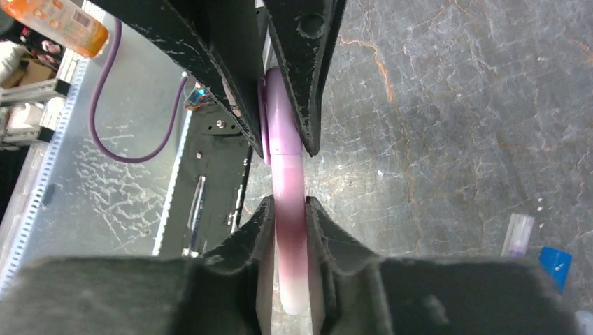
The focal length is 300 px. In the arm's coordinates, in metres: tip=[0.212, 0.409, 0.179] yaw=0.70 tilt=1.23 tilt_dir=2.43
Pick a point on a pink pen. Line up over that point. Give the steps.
Pink pen: pixel (280, 139)
Spot straight below the gripper: (291, 202)
Gap right in the picture ≈ 0.005 m (measured in the arm's xy plane; from this camera angle, the point appears left of the landing spot)
Gap up in the picture ≈ 0.023 m
Picture right, in the arm's axes = (cos(yaw), sin(yaw)) = (cos(0.70), sin(0.70)) = (0.765, 0.644)
Picture up, in the arm's axes = (-sin(yaw), cos(yaw)) = (-0.644, 0.765)
Move = gap right × picture right + gap up × picture up = 0.005 × (0.765, 0.644) + 0.023 × (-0.644, 0.765) = (-0.011, 0.021) m
New position = tip + move = (0.212, 0.409) + (-0.011, 0.021) = (0.201, 0.430) m
Distance to move = √((-0.011)² + 0.021²) = 0.024 m
Lined up to begin with (within 0.02 m)? 0.024 ≥ 0.02, so no
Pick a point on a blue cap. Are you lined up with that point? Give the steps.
Blue cap: pixel (554, 258)
Spot straight below the gripper: (291, 202)
Gap right in the picture ≈ 0.139 m
Gap up in the picture ≈ -0.026 m
Picture right, in the arm's axes = (cos(yaw), sin(yaw)) = (cos(0.70), sin(0.70)) = (0.765, 0.644)
Picture up, in the arm's axes = (-sin(yaw), cos(yaw)) = (-0.644, 0.765)
Move = gap right × picture right + gap up × picture up = 0.139 × (0.765, 0.644) + (-0.026) × (-0.644, 0.765) = (0.123, 0.070) m
New position = tip + move = (0.212, 0.409) + (0.123, 0.070) = (0.335, 0.479) m
Distance to move = √(0.123² + 0.070²) = 0.142 m
Lined up (within 0.02 m)? 0.142 ≥ 0.02, so no
